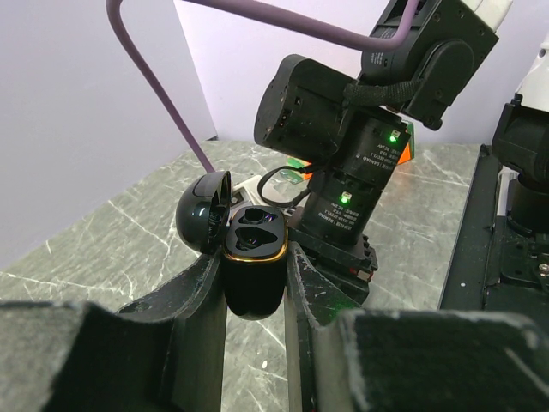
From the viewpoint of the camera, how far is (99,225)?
0.672 meters

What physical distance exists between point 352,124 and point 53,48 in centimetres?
65.4

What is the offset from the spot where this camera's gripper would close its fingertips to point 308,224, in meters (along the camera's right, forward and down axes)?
(0.036, 0.137, -0.004)

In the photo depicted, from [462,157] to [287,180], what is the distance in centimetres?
30.7

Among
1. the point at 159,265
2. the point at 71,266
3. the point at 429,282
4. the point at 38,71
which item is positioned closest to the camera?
the point at 429,282

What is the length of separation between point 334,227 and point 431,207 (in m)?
0.263

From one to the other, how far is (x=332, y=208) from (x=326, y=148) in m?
0.052

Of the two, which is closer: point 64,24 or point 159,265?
point 159,265

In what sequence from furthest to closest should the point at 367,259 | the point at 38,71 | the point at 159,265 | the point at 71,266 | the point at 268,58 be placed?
the point at 268,58, the point at 38,71, the point at 71,266, the point at 159,265, the point at 367,259

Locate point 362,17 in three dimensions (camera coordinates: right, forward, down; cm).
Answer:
(16.6, 61.9, -35.4)

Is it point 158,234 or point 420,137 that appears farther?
point 420,137

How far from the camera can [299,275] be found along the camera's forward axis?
3.97 inches

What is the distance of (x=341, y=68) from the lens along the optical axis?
692 millimetres

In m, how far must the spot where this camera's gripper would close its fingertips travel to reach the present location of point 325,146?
0.126

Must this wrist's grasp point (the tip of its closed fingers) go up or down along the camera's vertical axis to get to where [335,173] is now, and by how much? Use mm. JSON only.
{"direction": "up", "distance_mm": 45}

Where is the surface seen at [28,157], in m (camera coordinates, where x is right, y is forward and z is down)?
(-0.464, 0.630, -0.096)

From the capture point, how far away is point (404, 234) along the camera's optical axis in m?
0.441

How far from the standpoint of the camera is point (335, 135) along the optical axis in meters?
0.247

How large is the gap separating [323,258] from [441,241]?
8.35 inches

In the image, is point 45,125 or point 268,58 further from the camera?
point 268,58

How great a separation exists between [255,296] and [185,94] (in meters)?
0.878

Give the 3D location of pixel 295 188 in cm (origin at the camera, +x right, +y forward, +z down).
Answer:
(4.0, 61.2, -3.6)

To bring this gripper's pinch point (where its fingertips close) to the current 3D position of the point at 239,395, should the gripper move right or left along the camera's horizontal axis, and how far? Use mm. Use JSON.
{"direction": "left", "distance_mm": 25}

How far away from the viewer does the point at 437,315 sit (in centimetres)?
3.4

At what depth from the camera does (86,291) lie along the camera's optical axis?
0.499 m

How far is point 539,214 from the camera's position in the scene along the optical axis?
1.173 ft

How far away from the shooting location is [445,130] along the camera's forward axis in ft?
2.161
